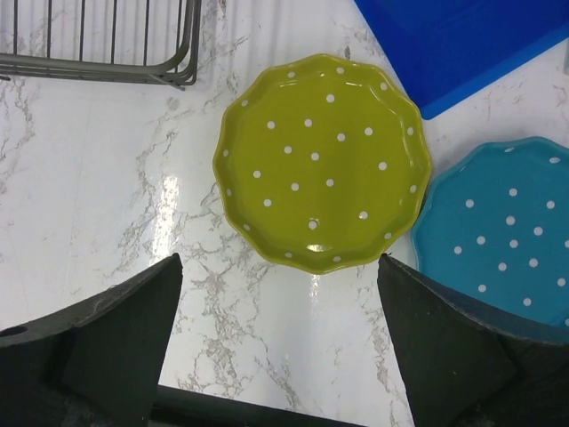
Q: how far is it pixel (178, 266) to pixel (301, 375)
(in centimetres) Leave out the unit.
A: 25.4
Q: If I'm looking through this camera, how far away is pixel (204, 50)? (in centimetres) Leave out the unit.
A: 33.3
Q: I want to know how far pixel (178, 266) is from the camera. (in centimetres) Leave out the unit.
A: 14.5
Q: For the log: distance between pixel (189, 214) and pixel (204, 50)? (in centimetres) Leave out the unit.
A: 15.9
Q: What's the distance from my viewpoint to pixel (301, 375)? (in centimetres) Leave out the unit.
A: 34.7
Q: camera to pixel (551, 19) distance pls
(in centimetres) Leave out the unit.
A: 31.7
Q: From the camera, how far is pixel (189, 214)? (in centimetres) Leave out the unit.
A: 34.2
